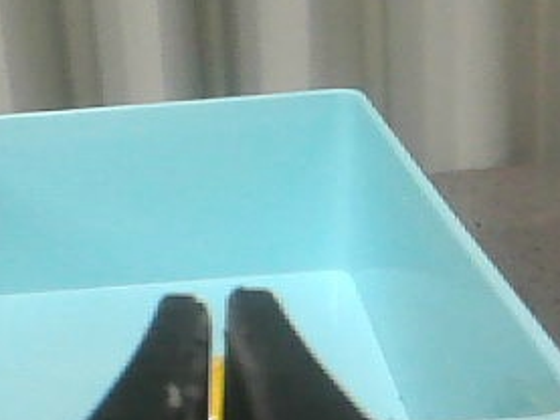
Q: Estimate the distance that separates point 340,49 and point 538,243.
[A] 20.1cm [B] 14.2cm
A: [A] 20.1cm
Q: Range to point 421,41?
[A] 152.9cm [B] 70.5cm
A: [B] 70.5cm
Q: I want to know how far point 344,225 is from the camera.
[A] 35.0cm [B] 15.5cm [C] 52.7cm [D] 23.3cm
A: [C] 52.7cm
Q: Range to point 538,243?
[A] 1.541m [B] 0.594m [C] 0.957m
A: [B] 0.594m
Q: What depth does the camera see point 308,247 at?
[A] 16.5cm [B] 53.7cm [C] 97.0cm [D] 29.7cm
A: [B] 53.7cm
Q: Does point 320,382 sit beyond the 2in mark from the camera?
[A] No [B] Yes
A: [B] Yes
